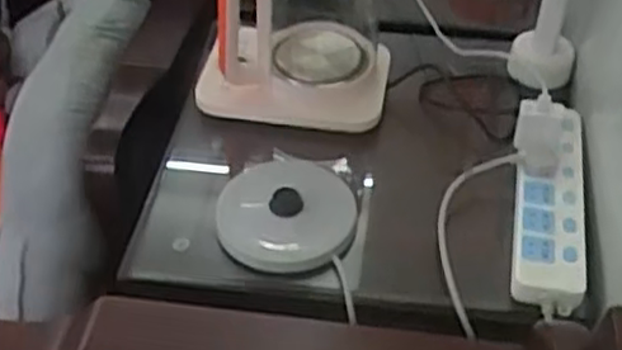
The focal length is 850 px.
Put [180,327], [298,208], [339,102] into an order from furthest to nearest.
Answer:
[339,102], [298,208], [180,327]

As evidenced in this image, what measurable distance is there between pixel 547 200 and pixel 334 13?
1.331ft

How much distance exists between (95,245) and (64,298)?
0.251 ft

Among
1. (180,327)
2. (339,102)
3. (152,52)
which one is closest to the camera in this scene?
(180,327)

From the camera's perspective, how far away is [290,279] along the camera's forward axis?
90.6cm

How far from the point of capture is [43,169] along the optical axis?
1101mm

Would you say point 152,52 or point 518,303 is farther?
point 152,52

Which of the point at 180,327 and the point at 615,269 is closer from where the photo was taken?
the point at 180,327

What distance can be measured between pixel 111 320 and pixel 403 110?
0.483 metres

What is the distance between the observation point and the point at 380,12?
47.88 inches

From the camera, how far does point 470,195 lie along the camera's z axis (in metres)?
1.016

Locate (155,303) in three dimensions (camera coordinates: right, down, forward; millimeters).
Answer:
(-157, 130, 870)

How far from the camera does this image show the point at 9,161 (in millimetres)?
1118

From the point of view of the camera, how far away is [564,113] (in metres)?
0.994

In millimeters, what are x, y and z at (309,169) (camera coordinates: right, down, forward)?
(-2, -7, 986)

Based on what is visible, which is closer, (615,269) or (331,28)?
(615,269)

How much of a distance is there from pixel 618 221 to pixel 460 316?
263 mm

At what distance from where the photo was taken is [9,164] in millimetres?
1113

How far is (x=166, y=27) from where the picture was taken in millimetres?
1520

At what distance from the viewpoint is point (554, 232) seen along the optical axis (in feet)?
2.946

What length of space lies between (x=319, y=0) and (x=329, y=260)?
0.398 meters

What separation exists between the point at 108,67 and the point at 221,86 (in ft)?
0.581

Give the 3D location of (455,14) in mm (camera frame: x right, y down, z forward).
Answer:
(249, -277, 1457)
